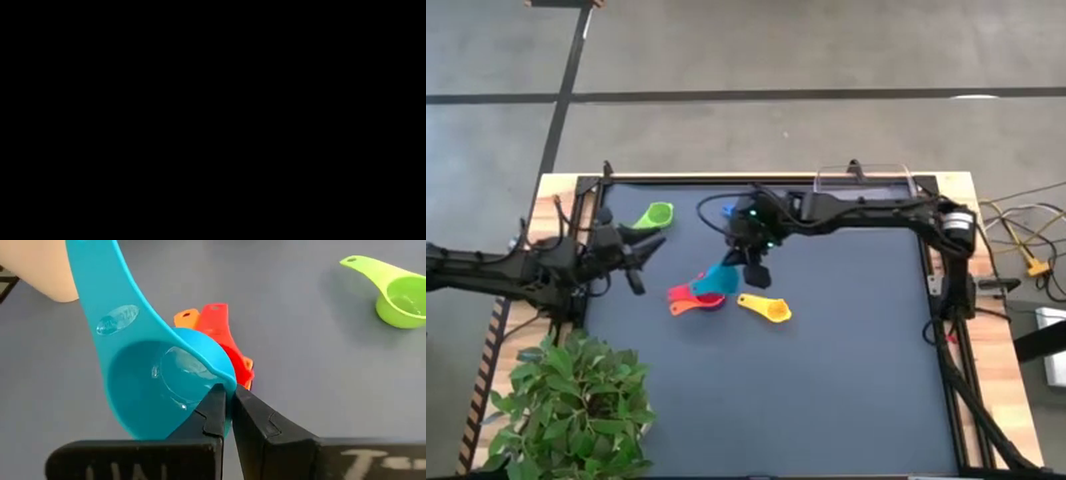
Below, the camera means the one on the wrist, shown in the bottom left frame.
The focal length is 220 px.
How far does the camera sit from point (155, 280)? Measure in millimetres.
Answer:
327
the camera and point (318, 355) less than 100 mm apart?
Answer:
no
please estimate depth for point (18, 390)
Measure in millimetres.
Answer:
273
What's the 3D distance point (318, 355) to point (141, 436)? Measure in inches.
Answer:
8.1
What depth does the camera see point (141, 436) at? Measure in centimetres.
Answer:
12.1
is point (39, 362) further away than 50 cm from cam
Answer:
no
